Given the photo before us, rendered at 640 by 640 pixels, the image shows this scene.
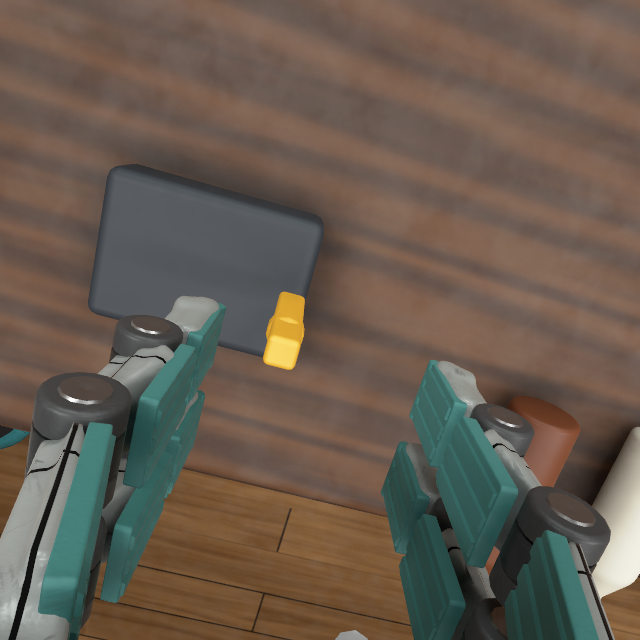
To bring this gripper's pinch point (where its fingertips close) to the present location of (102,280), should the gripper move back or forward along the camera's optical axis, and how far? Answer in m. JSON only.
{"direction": "forward", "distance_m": 0.209}

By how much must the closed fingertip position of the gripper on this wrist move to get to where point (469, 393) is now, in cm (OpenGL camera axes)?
(4.2, 1.2, 0.7)

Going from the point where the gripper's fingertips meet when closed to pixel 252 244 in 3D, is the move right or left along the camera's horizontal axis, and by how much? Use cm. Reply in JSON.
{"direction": "left", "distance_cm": 3.9}

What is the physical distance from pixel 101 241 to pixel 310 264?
5.24 inches

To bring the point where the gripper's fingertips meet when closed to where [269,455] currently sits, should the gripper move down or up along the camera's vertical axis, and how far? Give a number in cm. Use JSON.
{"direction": "down", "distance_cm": 8.0}

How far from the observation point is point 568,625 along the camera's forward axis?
7.3cm

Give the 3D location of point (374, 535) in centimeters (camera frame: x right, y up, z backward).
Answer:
(14.1, -55.6, -141.7)

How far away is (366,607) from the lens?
1.492 meters

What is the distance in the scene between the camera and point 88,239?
0.392 m

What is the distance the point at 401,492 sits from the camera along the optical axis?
0.155m

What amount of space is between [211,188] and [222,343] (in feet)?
0.335

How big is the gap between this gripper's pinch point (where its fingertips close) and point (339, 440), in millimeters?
305

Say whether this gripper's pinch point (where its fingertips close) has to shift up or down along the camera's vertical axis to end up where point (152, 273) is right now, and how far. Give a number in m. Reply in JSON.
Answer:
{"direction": "up", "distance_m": 0.061}

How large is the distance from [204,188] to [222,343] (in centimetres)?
10.2

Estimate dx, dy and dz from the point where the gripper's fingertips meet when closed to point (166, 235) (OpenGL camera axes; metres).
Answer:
(-0.093, 0.084, -0.199)

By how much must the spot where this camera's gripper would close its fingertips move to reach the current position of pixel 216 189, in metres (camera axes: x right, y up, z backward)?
(-0.064, 0.116, -0.212)

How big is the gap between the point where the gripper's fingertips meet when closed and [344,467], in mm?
319

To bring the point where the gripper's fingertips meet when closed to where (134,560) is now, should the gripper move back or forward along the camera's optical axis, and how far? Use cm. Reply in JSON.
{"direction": "back", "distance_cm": 3.1}

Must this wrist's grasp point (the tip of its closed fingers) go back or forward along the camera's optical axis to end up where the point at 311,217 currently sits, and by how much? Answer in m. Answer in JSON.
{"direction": "forward", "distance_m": 0.213}

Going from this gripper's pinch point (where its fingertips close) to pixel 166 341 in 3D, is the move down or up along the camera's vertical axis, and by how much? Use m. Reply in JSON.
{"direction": "up", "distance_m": 0.026}
